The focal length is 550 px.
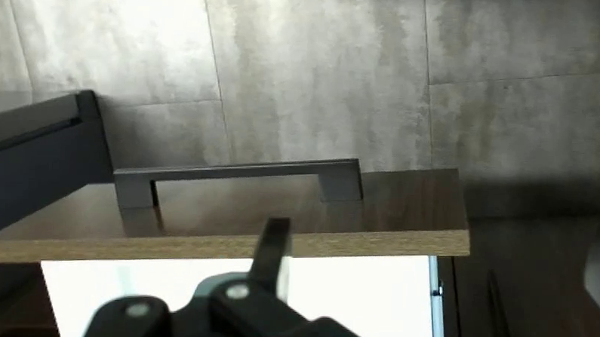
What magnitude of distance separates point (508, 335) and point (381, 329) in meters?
0.33

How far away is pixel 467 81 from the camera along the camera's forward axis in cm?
111.9

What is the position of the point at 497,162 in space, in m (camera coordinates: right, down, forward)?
(0.419, -0.013, 1.149)

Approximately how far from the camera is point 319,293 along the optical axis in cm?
45.3

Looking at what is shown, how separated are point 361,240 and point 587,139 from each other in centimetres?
90.1

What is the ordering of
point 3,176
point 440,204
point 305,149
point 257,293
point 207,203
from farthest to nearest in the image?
point 305,149 → point 3,176 → point 207,203 → point 440,204 → point 257,293

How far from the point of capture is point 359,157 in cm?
121.3

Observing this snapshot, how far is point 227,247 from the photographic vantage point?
0.41 m

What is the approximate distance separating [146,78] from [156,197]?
0.83 metres

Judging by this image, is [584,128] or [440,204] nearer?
[440,204]

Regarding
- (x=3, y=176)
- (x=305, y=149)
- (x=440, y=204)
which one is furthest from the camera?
(x=305, y=149)

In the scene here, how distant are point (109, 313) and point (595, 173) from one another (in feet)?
3.92

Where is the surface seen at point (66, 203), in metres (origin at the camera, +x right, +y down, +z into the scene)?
(-0.219, 0.033, 0.534)

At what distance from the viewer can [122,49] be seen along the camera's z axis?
1.26 metres

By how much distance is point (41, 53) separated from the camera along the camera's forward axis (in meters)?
1.31

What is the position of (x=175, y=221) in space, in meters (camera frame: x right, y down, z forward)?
(-0.100, 0.043, 0.456)

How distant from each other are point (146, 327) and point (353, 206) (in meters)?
0.34

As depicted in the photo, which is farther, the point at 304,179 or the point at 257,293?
the point at 304,179

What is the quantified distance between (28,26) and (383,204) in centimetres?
115.4

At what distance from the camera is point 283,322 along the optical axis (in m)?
0.10

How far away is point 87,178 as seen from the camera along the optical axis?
4.193 feet

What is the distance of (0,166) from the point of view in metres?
1.04

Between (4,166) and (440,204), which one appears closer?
(440,204)
